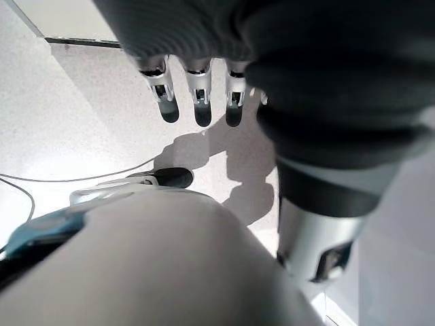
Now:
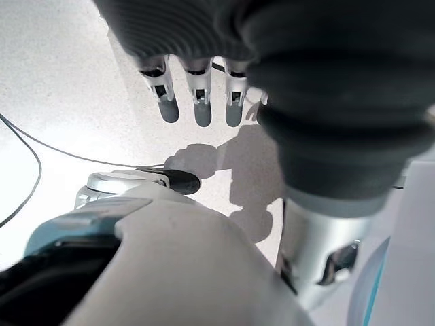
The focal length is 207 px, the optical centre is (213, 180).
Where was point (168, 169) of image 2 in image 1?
[157, 169]
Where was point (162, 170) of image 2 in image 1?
[152, 172]
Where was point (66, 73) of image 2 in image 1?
[24, 105]
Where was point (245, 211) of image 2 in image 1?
[244, 188]
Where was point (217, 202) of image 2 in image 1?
[214, 187]
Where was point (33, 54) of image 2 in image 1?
out of view
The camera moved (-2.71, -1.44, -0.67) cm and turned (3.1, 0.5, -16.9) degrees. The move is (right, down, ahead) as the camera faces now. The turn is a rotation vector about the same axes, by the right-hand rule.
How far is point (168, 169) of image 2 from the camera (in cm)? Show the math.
Match in image 1: (157, 169)
Lens distortion: small
Without the rotation = (157, 169) rotated by (-3.1, -0.5, 16.9) degrees = (159, 164)
Disparity in x = 159 − 168 = -9 px, too small to triangulate
Estimated depth ≈ 63.3 cm
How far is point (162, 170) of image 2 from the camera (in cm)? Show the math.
Match in image 1: (152, 172)
Lens distortion: small
Without the rotation = (152, 172) rotated by (-3.1, -0.5, 16.9) degrees = (154, 165)
Disparity in x = 154 − 162 = -8 px, too small to triangulate
Estimated depth ≈ 62.5 cm
